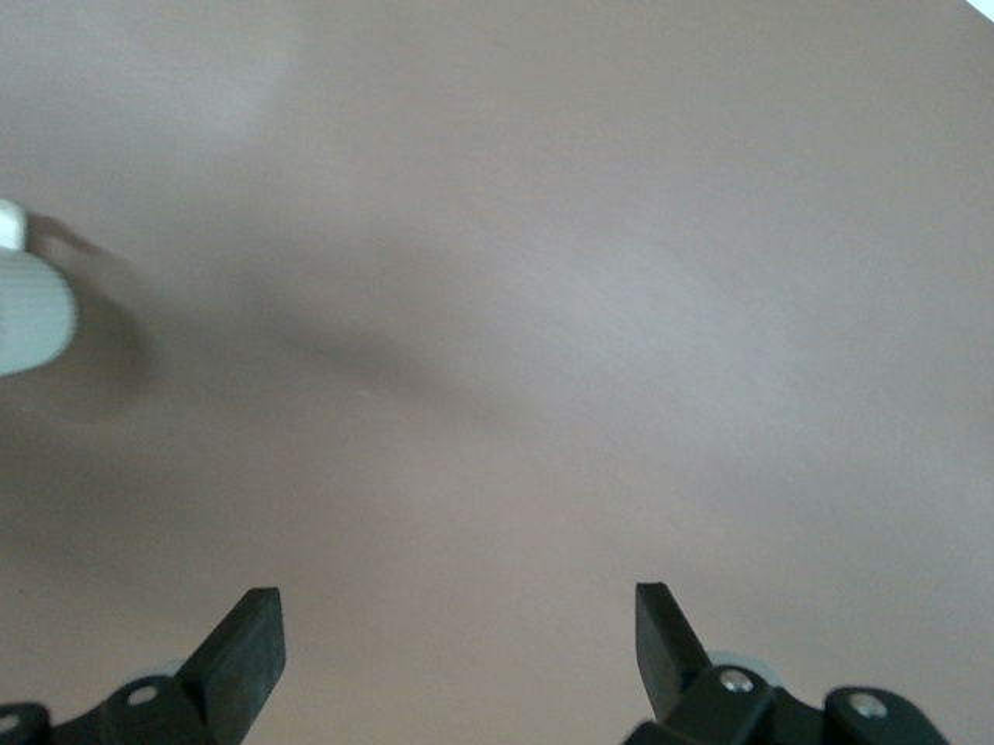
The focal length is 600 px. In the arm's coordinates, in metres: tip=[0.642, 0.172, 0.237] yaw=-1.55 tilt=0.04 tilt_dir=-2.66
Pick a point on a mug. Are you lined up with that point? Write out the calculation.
Mug: pixel (36, 294)
Going straight down, the gripper lands at: (474, 411)
Offset right in the picture ≈ -0.254 m
Offset up in the picture ≈ 0.081 m
Picture right, in the arm's axes = (cos(yaw), sin(yaw)) = (cos(-1.55), sin(-1.55)) = (0.021, -1.000)
Picture up, in the arm's axes = (-sin(yaw), cos(yaw)) = (1.000, 0.021)
Move = offset right · picture right + offset up · picture up = -0.254 · (0.021, -1.000) + 0.081 · (1.000, 0.021) = (0.076, 0.256) m
Target = tip + move = (0.642, 0.172) + (0.076, 0.256) = (0.718, 0.428) m
Distance to move = √(0.076² + 0.256²) = 0.267 m
Lined up (within 0.02 m)? 0.267 ≥ 0.02, so no
